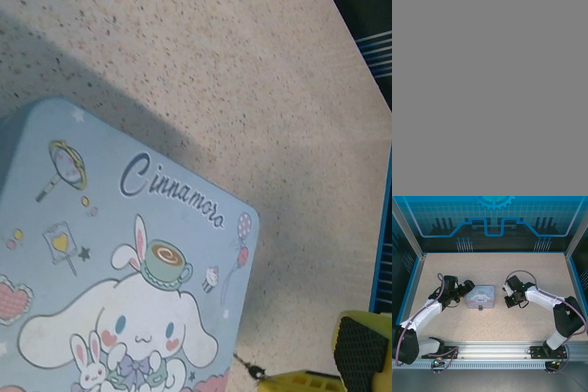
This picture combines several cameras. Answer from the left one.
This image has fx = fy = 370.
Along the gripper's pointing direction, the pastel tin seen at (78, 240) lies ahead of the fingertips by 5.7 centimeters.
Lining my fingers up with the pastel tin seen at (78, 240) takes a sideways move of 2.9 centimeters left.
